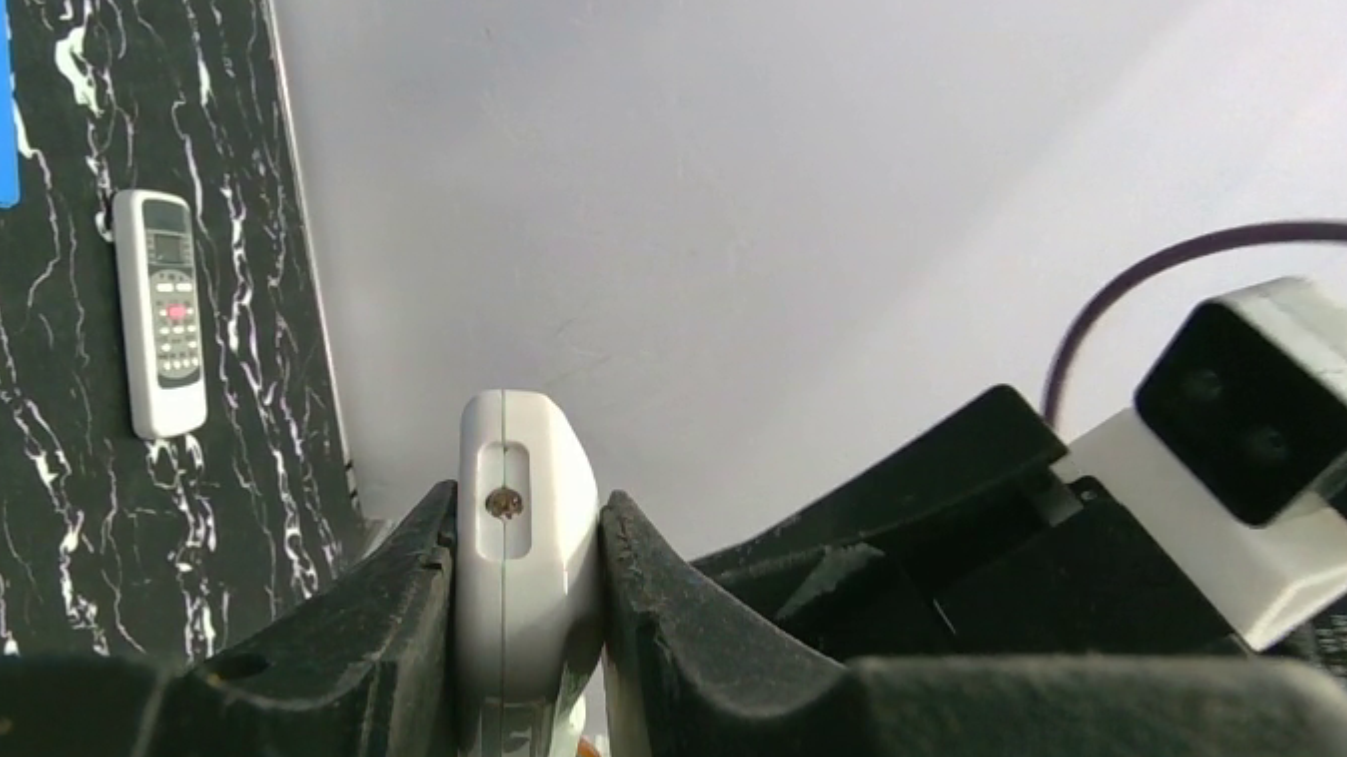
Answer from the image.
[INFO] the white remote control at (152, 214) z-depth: 46.3 cm
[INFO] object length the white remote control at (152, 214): 13.3 cm
